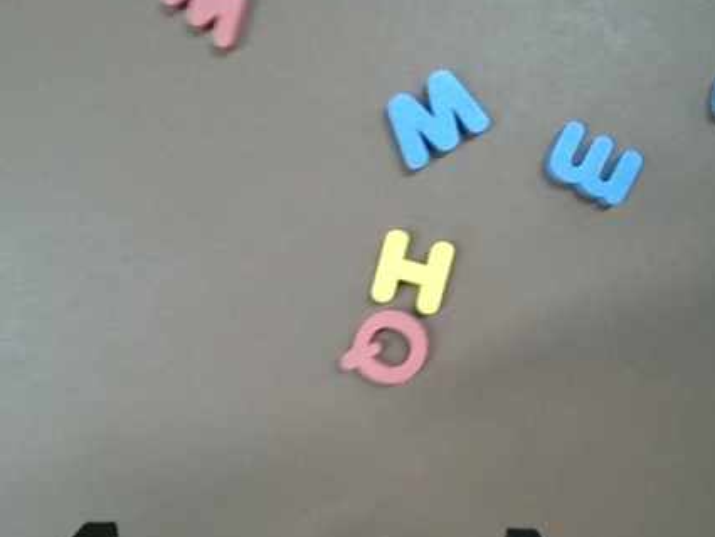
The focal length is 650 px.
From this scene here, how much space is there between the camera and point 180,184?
0.951 feet

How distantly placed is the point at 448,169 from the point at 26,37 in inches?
7.58

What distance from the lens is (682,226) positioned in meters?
0.288

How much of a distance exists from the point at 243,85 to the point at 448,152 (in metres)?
0.094

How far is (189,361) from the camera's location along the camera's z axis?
0.293 metres

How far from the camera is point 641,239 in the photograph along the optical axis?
28.8cm

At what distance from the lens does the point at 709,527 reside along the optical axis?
0.292m

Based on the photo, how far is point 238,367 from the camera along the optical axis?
293 millimetres

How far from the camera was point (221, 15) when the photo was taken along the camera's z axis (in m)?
0.280

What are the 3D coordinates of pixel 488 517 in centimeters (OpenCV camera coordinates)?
(6.1, 11.5, 29.4)

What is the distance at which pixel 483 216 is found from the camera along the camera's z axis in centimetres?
28.9

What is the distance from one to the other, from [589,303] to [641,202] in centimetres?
4.9

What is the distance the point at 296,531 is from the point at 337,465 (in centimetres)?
3.7

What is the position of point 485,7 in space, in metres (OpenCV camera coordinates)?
(0.054, -0.111, 0.285)

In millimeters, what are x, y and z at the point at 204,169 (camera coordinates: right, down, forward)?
(-67, -43, 290)

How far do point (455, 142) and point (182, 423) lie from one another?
174mm

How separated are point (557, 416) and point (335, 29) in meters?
0.197

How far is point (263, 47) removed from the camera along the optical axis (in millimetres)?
287
